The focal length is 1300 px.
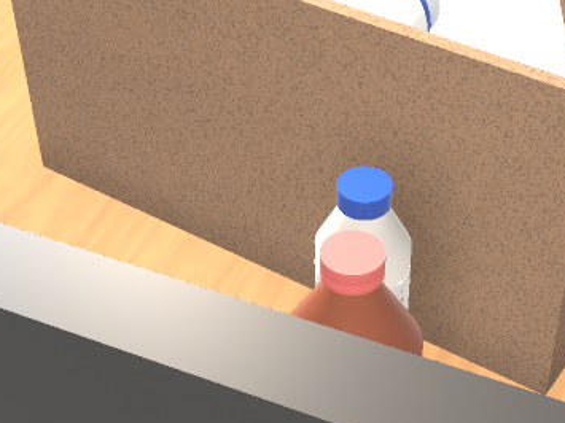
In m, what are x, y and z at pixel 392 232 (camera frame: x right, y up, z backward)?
(0.060, -0.012, -0.717)

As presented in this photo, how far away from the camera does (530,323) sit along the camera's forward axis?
2.464 feet

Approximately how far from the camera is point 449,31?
0.88 meters

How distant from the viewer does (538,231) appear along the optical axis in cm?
70.5

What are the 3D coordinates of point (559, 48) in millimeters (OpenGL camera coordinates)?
(179, 106, -853)

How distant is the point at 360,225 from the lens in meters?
0.71

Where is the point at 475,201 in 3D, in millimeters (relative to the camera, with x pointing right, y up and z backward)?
(105, 6, -719)

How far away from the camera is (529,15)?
87.7 cm

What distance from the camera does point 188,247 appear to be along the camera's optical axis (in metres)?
0.88

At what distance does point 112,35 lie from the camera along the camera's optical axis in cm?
81.5

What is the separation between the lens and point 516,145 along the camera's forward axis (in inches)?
26.72

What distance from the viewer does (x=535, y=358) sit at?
0.77 m
